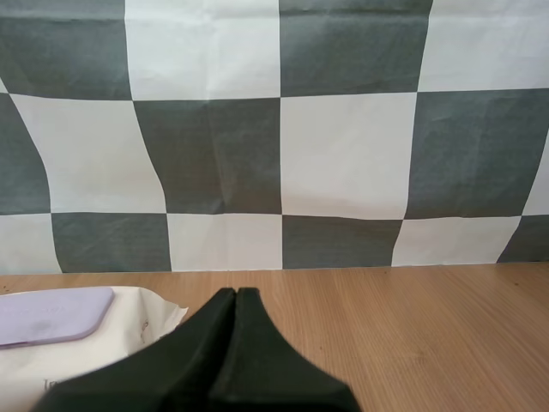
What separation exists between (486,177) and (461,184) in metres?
0.031

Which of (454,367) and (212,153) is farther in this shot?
(212,153)

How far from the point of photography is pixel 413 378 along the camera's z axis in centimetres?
30.2

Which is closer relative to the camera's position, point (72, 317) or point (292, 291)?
point (72, 317)

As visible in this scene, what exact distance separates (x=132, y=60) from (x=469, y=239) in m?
0.471

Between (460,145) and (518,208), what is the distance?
12.4 cm

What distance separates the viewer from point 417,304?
0.406 metres

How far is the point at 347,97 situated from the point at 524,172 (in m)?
0.244

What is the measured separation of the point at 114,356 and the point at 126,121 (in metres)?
0.254

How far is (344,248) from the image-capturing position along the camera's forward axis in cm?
46.3

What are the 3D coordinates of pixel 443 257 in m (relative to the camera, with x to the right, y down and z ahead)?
(0.237, 0.069, 0.471)

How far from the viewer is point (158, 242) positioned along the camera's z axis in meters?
0.456

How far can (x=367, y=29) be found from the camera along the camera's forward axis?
1.124 feet

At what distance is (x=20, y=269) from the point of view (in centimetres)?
46.2

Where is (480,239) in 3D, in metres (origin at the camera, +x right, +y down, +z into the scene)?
(0.279, 0.041, 0.451)

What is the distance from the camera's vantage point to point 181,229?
45.1 cm

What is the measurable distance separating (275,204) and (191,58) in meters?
0.194

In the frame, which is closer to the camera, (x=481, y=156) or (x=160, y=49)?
(x=160, y=49)

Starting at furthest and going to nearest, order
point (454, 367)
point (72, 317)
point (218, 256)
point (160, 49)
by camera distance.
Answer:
point (218, 256) > point (160, 49) > point (454, 367) > point (72, 317)

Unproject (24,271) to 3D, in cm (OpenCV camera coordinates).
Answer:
(-35.5, 8.8, 46.3)

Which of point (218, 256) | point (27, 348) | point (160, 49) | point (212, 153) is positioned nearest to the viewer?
point (27, 348)

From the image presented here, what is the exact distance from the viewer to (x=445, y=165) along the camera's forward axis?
404 millimetres

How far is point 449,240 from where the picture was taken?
45.4 cm
